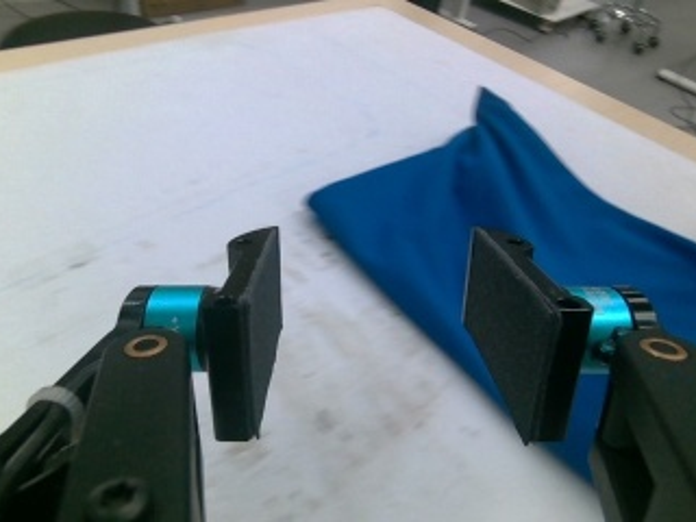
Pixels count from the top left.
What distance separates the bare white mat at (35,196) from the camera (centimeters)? 25.0 centimeters.
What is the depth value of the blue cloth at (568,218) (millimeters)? 294 millimeters.
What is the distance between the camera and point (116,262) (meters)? 0.228 meters.
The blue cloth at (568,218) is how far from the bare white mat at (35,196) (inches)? 12.2 inches.
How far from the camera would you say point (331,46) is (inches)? 17.5 inches.
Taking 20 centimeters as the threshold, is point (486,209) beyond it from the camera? Yes.
